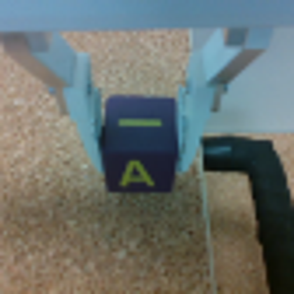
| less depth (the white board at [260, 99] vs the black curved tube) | the black curved tube |
